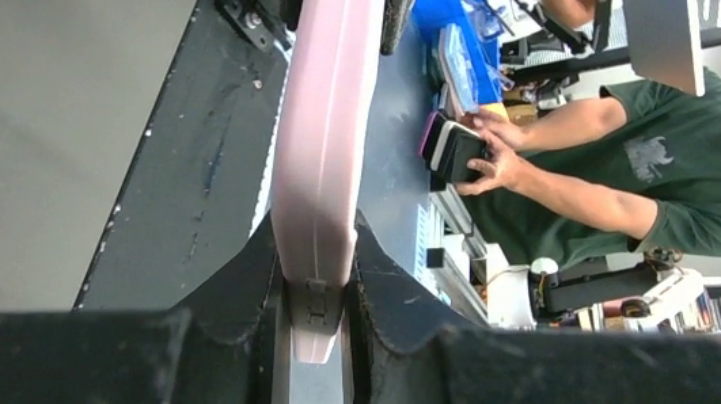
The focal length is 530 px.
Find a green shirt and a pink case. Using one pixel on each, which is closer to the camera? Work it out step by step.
Green shirt: at (674, 157), depth ~ 103.2 cm
Pink case: at (336, 60), depth ~ 7.0 cm
Depths: 7.0 < 103.2
Answer: pink case
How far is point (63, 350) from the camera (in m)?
0.03
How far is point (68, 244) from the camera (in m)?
0.27
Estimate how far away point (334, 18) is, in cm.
7.2
